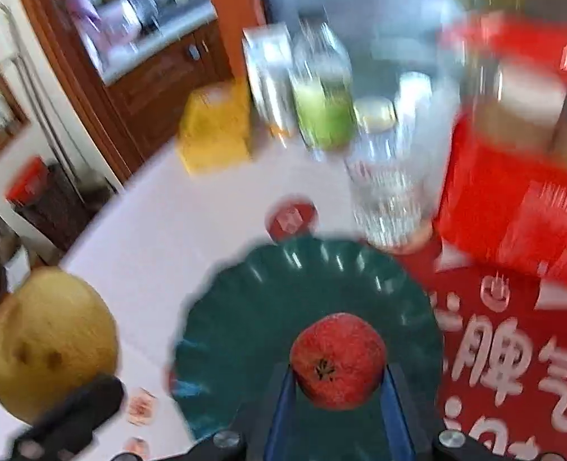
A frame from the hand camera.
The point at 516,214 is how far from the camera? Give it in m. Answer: 0.239 m
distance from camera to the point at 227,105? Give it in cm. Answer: 52.7 cm
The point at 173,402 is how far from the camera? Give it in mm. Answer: 296 mm
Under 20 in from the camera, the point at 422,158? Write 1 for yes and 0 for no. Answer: 1
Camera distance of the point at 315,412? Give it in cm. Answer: 25.8 cm
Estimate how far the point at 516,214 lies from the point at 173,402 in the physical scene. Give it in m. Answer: 0.361 m
